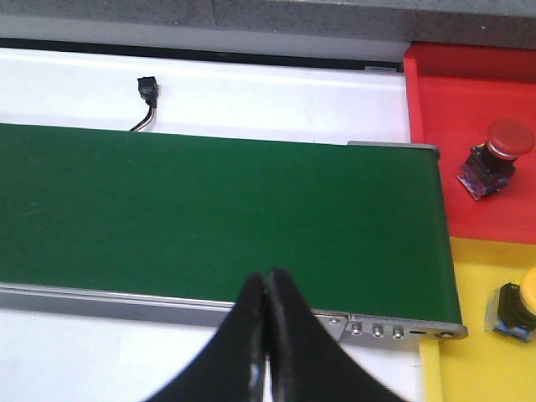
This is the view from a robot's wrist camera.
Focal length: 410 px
Sideways adjustment for the red button at (511,137) (inches)?
Right 8.0 inches

How much approach distance remains between the fingertips and the red button at (511,137) (inches)?
~9.7 inches

Is the gripper to the left of the yellow button at (528,289) in the image?
Yes

How far forward, along the gripper's axis, is the yellow button at (528,289) from the tips of the jaws (inches)?
~5.8 inches

